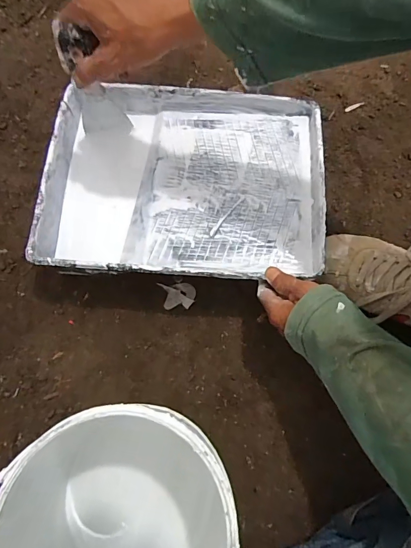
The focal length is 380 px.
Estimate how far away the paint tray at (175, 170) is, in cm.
50.0
